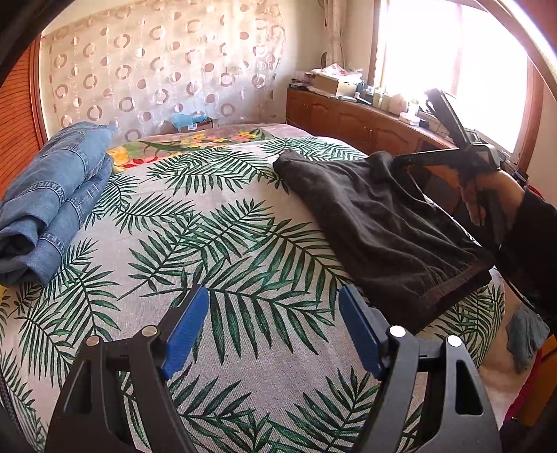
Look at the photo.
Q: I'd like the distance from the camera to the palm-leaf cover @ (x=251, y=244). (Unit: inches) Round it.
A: The camera sees the palm-leaf cover @ (x=251, y=244) at a depth of 8in.
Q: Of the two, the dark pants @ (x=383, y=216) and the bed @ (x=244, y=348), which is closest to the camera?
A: In the comparison between the dark pants @ (x=383, y=216) and the bed @ (x=244, y=348), the closer to the camera is the bed.
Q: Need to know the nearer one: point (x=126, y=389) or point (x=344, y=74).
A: In this photo, of point (x=126, y=389) and point (x=344, y=74), the one closer to the camera is point (x=126, y=389).
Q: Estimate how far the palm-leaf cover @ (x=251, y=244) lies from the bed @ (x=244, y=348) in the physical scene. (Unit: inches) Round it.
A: The palm-leaf cover @ (x=251, y=244) lies at a distance from the bed @ (x=244, y=348) of about 4in.
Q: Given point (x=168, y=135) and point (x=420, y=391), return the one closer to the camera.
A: Point (x=168, y=135) and point (x=420, y=391) differ in depth, and the closer of them is point (x=420, y=391).
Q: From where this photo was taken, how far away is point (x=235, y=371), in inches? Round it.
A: Point (x=235, y=371) is at a depth of 5in.
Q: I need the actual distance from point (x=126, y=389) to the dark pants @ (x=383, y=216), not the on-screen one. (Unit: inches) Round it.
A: Straight-line distance, point (x=126, y=389) to the dark pants @ (x=383, y=216): 11in.
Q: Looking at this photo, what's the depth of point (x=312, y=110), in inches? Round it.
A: The distance from the camera to point (x=312, y=110) is 67in.
